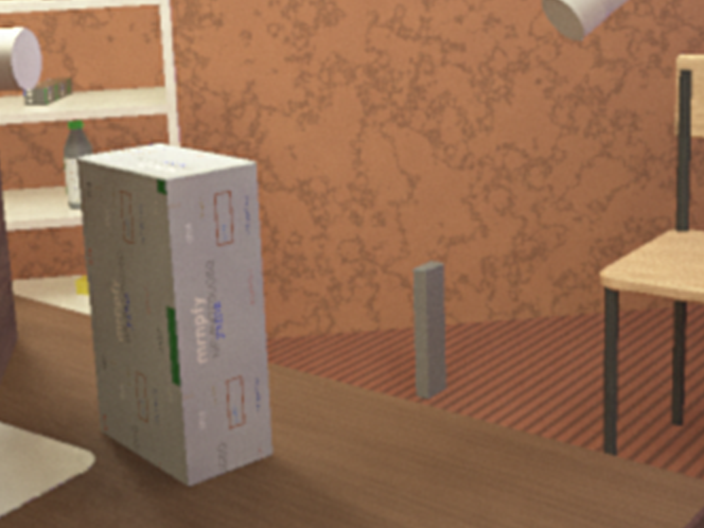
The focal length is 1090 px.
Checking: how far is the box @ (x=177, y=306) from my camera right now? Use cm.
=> 57.6
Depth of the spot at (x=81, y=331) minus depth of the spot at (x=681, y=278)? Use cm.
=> -128.7
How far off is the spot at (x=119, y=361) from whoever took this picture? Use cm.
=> 63.8
